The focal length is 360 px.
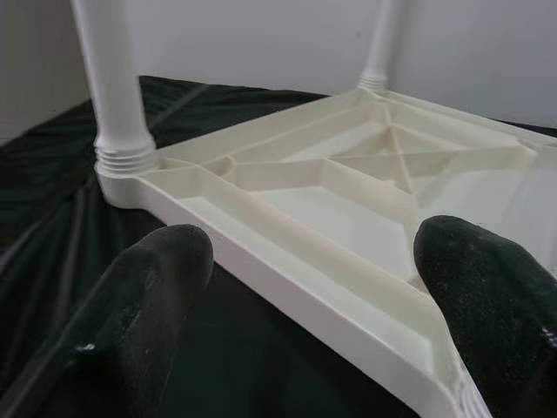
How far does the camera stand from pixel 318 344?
8.41 inches

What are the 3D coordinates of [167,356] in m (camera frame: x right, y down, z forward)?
(-0.024, 0.031, 0.074)

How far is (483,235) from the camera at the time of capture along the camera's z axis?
78 mm

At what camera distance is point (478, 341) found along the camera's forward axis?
2.92 inches

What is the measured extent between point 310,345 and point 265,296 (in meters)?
0.041

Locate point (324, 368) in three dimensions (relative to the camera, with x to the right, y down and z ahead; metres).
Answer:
(0.024, 0.091, 0.202)

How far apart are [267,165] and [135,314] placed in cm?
26.9

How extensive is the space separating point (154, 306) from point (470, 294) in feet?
0.214

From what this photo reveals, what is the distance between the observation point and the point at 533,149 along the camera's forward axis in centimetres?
41.3

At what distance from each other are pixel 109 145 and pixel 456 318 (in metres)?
0.300

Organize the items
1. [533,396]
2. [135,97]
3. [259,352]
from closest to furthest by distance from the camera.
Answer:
1. [533,396]
2. [259,352]
3. [135,97]

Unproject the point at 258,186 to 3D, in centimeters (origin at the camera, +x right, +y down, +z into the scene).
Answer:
(-2.1, -2.0, 32.8)

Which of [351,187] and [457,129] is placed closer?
[351,187]

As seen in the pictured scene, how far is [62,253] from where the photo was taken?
286 mm

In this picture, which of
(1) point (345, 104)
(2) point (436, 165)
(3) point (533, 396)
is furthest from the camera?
(1) point (345, 104)

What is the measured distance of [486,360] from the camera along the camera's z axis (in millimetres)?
70

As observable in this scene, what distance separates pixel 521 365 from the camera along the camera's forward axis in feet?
0.200

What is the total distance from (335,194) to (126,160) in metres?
0.188

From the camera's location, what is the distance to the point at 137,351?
61 millimetres

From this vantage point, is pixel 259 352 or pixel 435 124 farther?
pixel 435 124

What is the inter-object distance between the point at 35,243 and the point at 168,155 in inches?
5.18

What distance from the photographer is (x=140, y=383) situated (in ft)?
0.203

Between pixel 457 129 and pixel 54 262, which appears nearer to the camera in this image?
pixel 54 262
